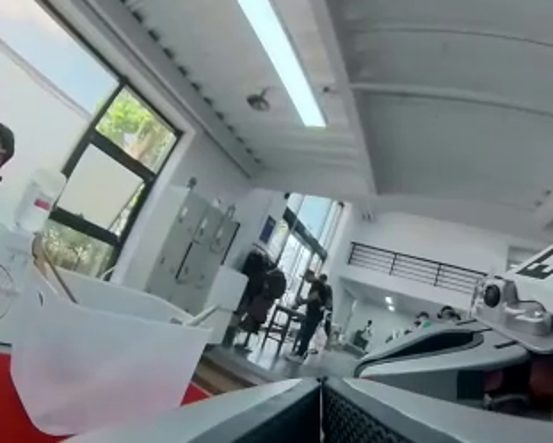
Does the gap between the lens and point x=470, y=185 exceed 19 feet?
no

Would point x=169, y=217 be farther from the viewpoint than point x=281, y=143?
no

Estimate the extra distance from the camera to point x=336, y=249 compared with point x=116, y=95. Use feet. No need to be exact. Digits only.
6

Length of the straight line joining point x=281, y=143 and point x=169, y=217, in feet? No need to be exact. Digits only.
5

